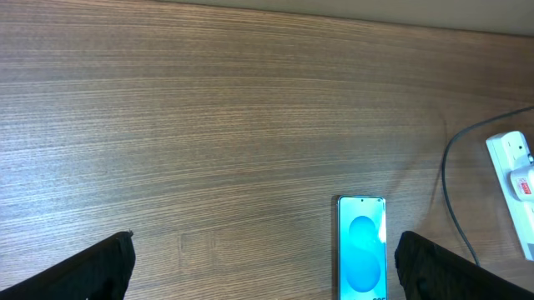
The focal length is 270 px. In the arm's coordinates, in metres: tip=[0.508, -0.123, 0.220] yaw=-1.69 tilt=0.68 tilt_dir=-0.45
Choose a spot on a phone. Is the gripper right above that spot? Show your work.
Phone: pixel (362, 253)
Spot straight below the gripper: (215, 214)
Offset right in the picture: about 0.190 m
Offset up in the picture: about -0.050 m
Picture right, in the arm's axes = (cos(yaw), sin(yaw)) = (cos(-1.69), sin(-1.69)) = (-0.119, -0.993)
Picture up, in the arm's axes = (-sin(yaw), cos(yaw)) = (0.993, -0.119)
Move = offset right * picture right + offset up * picture up = 0.190 * (-0.119, -0.993) + (-0.050) * (0.993, -0.119) = (-0.072, -0.183) m
New position = tip + move = (0.508, -0.123) + (-0.072, -0.183) = (0.436, -0.306) m
Length of the move = sqrt((-0.072)^2 + (-0.183)^2) = 0.197 m
Lined up (within 0.02 m)? 0.197 >= 0.02, so no
